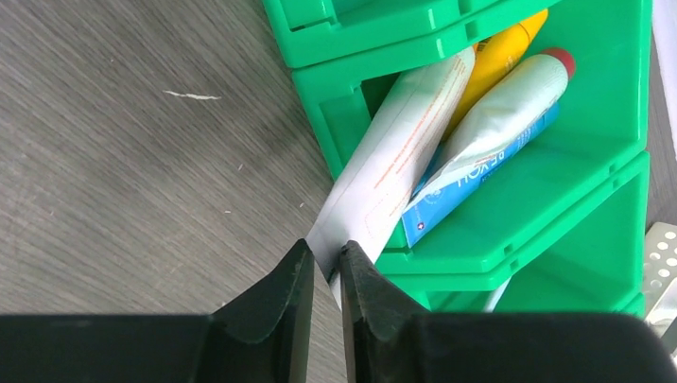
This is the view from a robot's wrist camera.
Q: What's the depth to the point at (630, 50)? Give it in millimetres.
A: around 217 mm
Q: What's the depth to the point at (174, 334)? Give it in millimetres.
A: around 33 mm
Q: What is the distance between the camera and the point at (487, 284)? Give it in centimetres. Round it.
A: around 21 cm
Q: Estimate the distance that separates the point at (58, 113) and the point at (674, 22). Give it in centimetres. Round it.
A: around 48 cm
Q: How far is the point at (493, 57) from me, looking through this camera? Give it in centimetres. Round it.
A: around 23 cm
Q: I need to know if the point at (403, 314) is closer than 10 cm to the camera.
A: yes
